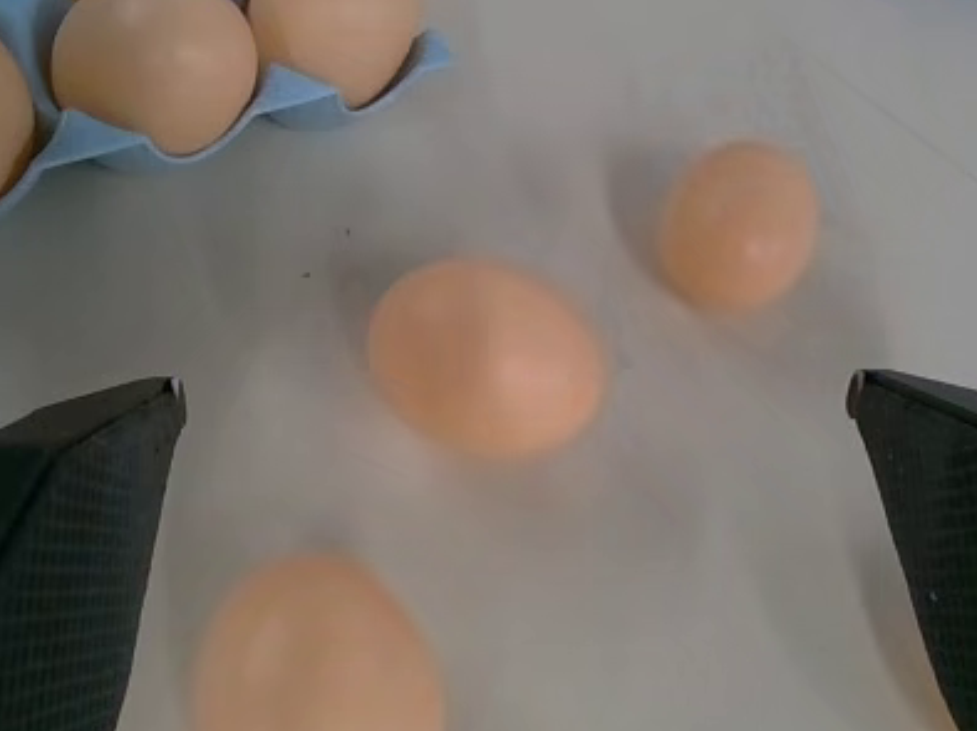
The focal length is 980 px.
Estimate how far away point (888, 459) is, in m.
0.097
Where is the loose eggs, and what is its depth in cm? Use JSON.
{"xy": [484, 358], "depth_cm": 17.1}
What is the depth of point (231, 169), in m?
0.234
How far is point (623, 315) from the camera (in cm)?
23.8
